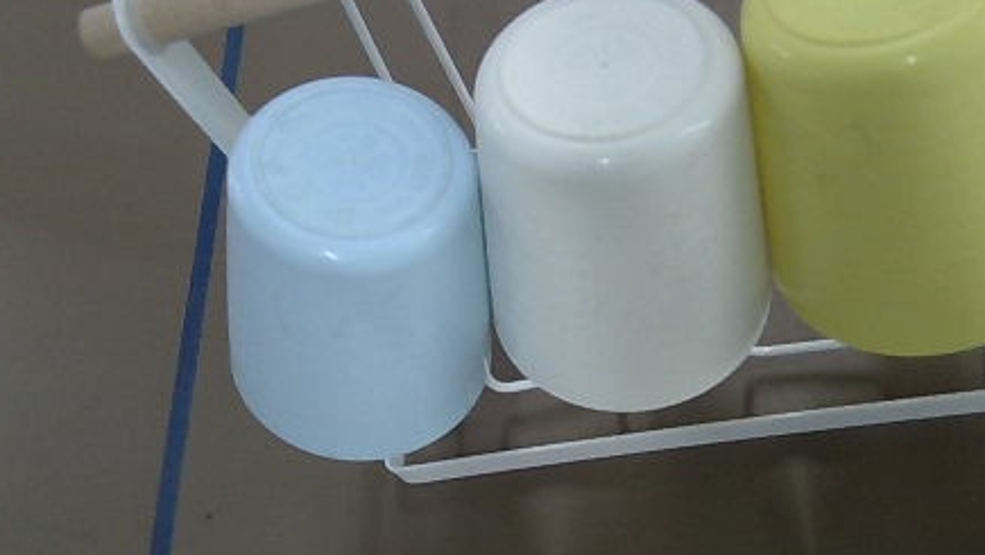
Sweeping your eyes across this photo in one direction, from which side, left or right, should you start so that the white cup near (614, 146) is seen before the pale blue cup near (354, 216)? right
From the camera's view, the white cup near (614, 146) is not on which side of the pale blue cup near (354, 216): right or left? left
